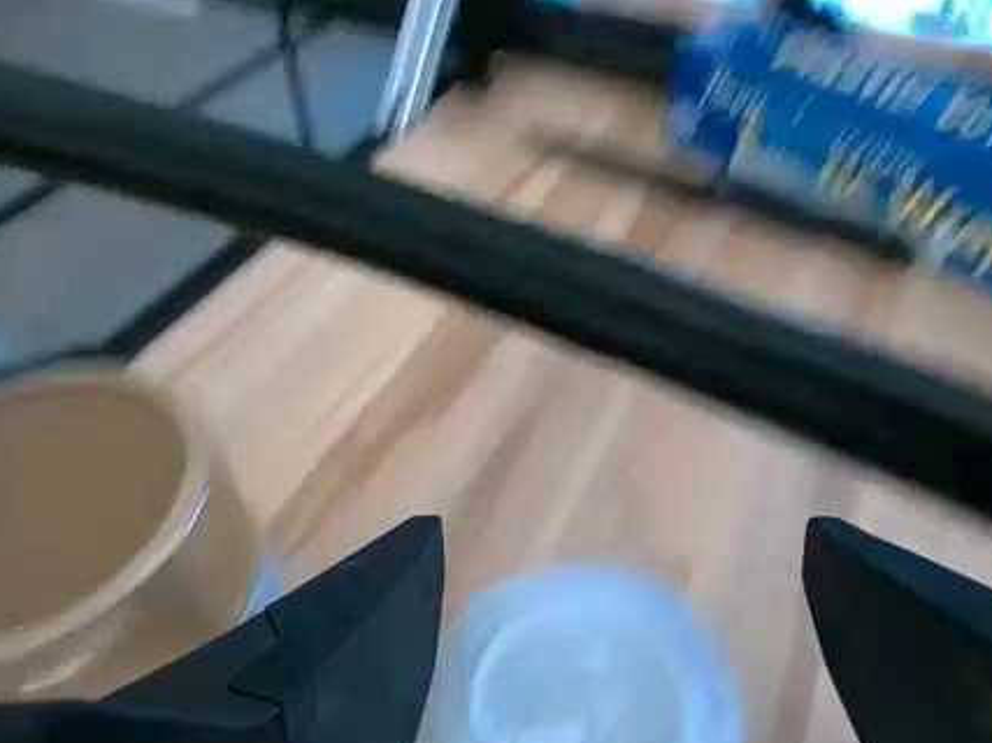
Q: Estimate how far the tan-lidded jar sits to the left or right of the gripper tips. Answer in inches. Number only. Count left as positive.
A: 3.5
